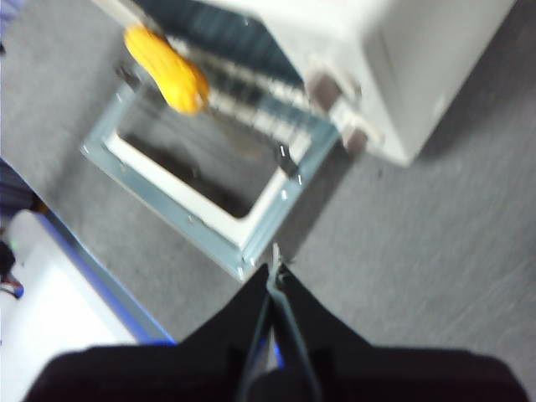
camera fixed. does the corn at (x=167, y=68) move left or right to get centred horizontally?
right
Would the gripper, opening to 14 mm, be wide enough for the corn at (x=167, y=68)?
no
